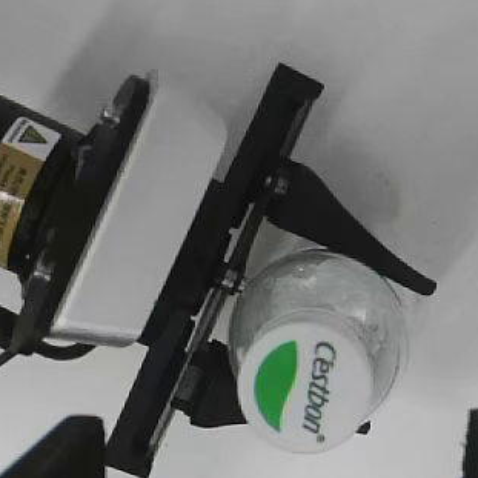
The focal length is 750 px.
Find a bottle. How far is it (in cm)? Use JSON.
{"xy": [317, 323], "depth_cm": 17.4}
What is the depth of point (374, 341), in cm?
23.5
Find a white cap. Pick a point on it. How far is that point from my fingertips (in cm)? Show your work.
Where the fingertips would meet: pixel (288, 469), depth ≈ 12.1 cm
White cap: pixel (303, 377), depth ≈ 17.1 cm
Ahead = object depth - fingertip depth = 17.1 - 12.1 = 5.0 cm
Right of the fingertips ≈ 0.3 cm
Down from the fingertips ≈ -1.0 cm
Straight-line distance = √(ahead² + right² + down²) = √(5.0² + 0.3² + (-1.0)²) = 5.1 cm
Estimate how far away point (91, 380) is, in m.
0.350
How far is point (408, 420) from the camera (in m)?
0.343
